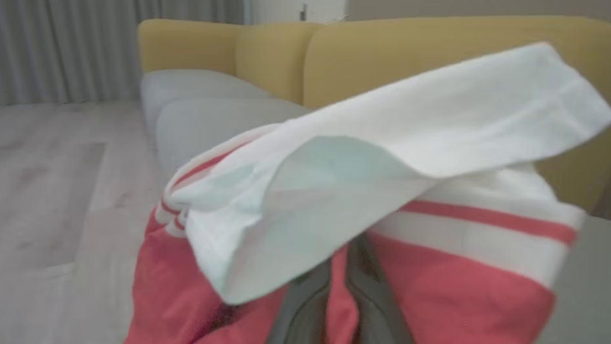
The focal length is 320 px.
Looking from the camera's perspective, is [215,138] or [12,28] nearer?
[215,138]

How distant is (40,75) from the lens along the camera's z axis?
2790 mm

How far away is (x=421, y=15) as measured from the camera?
117.3 cm

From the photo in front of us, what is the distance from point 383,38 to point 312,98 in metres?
0.493

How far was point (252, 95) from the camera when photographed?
1.453 metres

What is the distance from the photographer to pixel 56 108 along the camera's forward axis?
264.7 cm

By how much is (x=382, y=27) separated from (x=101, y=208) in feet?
3.733

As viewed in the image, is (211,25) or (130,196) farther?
(211,25)

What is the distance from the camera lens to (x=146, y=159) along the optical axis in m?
1.693

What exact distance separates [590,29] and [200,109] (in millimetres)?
1017

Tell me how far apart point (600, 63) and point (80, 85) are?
344.2 centimetres

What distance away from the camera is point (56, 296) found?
30.70 inches

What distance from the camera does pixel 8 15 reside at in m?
2.598

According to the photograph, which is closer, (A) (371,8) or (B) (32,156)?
(A) (371,8)

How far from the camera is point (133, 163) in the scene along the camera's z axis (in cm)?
163.1

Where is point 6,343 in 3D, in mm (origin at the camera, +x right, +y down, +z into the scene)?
(-624, 354, 650)

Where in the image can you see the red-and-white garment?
(472, 300)

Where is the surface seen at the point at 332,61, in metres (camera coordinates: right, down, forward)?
(0.101, -0.404, 1.229)
